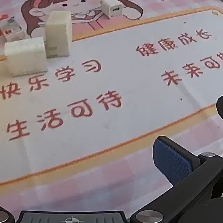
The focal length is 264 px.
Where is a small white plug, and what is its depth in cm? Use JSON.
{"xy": [112, 8], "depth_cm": 42.5}
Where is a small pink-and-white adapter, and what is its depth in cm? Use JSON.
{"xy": [11, 30], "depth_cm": 40.3}
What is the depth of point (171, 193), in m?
0.07
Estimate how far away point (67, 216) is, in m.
0.06
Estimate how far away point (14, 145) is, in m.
0.27
